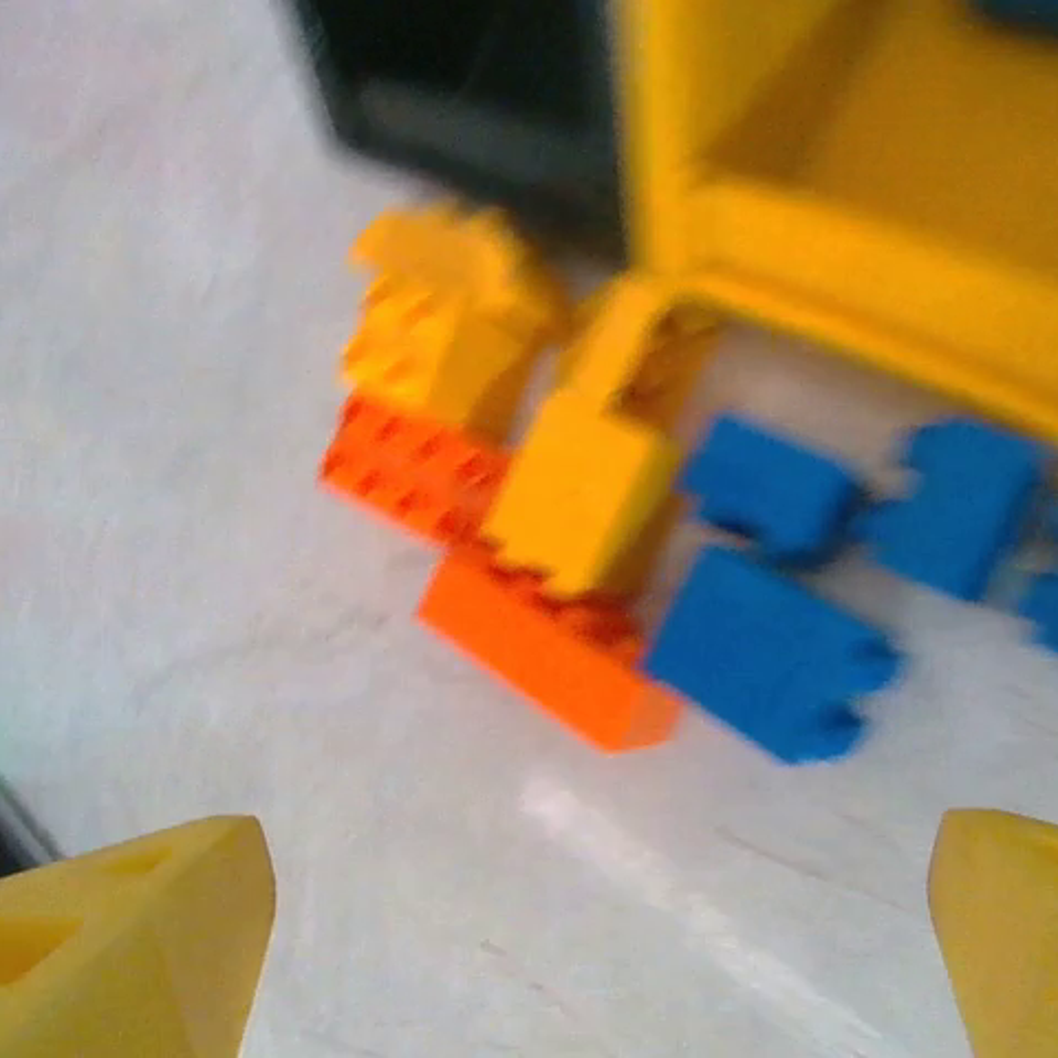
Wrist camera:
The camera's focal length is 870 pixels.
<question>If a hand at the photo's centre reaches for the yellow-orange rectangular plastic bin at column 995, row 210, does it go left or right?
A. right
B. left</question>
<answer>A</answer>
<question>To drag the yellow-orange rectangular plastic bin at column 995, row 210 toward the centre of the photo, which way should it be pulled, right or left?
A. right
B. left</question>
<answer>B</answer>
<question>If the arm swaps the places of the blue brick at column 779, row 662 and the orange brick at column 574, row 655, which way does the blue brick at column 779, row 662 travel in the image, left or right?
A. right
B. left</question>
<answer>B</answer>
<question>Wedging a spacer between the orange brick at column 574, row 655 and the blue brick at column 779, row 662, should it be placed just left or right of the orange brick at column 574, row 655 in the image?
A. right
B. left</question>
<answer>A</answer>
